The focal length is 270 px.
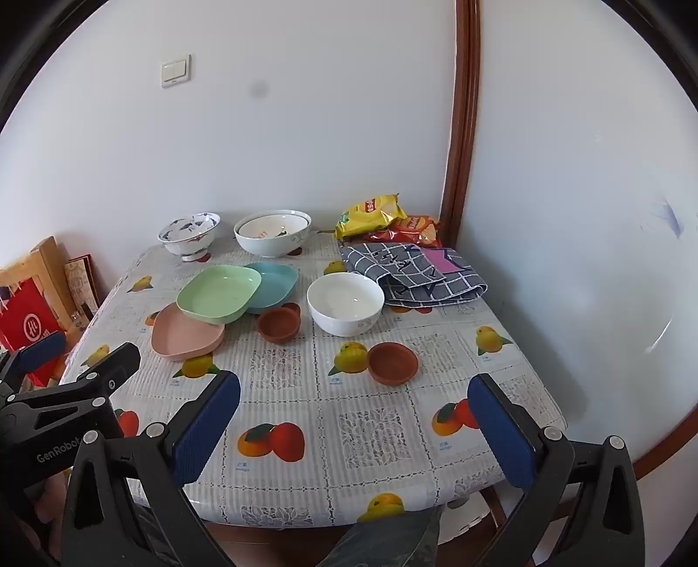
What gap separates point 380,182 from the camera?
0.74 meters

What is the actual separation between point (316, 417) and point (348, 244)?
0.45m

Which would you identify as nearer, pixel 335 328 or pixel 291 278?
pixel 335 328

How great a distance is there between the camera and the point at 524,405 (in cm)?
32.4

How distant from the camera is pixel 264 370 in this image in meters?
0.37

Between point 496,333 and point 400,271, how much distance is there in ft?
0.75

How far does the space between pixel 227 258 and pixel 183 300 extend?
0.24 metres

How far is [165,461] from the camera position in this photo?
0.167 ft

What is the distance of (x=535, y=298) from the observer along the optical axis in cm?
51.4

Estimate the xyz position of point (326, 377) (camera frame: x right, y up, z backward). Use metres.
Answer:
(-0.041, -0.112, -0.365)

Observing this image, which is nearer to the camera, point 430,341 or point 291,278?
point 430,341

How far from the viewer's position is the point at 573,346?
0.40m

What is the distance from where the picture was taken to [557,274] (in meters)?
0.44

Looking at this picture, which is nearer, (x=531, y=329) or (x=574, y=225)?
(x=574, y=225)

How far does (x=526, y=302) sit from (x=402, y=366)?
0.39m

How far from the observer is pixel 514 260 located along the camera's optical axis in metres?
0.57

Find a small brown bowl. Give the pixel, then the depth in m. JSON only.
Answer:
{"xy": [393, 362], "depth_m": 0.373}

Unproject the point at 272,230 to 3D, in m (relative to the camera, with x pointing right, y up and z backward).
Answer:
(-0.227, 0.186, -0.700)
